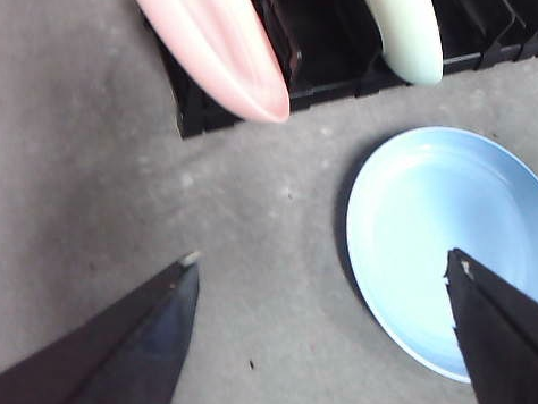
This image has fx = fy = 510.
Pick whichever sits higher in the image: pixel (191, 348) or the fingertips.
the fingertips
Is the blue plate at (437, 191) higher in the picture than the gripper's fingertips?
yes
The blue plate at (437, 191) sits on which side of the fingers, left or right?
right
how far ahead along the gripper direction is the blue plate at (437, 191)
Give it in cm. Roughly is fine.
30
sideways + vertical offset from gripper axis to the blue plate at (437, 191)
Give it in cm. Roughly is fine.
10 right and 12 down
